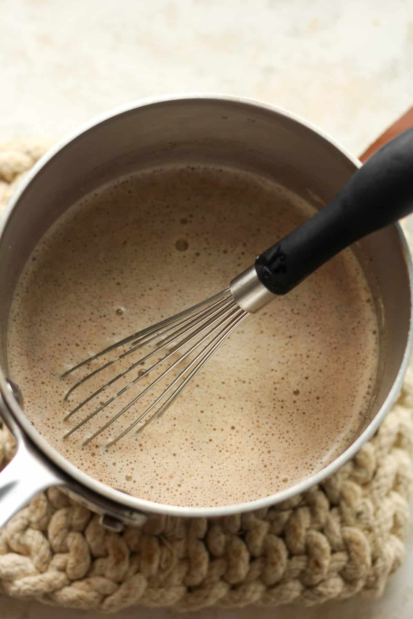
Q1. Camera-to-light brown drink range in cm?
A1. 49.4 centimetres

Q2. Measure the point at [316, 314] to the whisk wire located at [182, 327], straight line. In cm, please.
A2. 7.4 centimetres

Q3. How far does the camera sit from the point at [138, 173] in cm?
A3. 51.7 centimetres

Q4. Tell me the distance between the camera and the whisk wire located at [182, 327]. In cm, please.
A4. 46.6 centimetres

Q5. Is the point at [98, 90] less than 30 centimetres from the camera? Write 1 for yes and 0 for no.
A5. 0

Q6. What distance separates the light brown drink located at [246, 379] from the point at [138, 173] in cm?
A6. 10.9 centimetres

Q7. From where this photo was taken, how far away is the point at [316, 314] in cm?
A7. 50.8 centimetres

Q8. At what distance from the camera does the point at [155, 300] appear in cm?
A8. 50.2 centimetres

